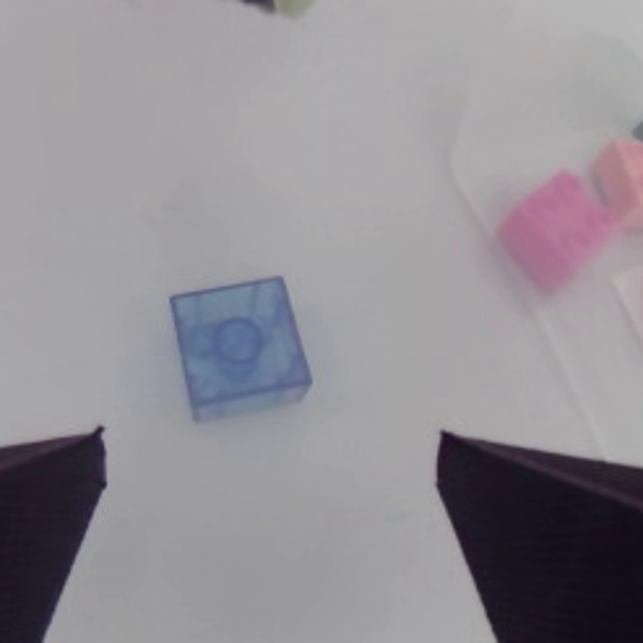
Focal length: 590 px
(1) Width of the blue brick greater than 0.01 m? True or false?
Solution: True.
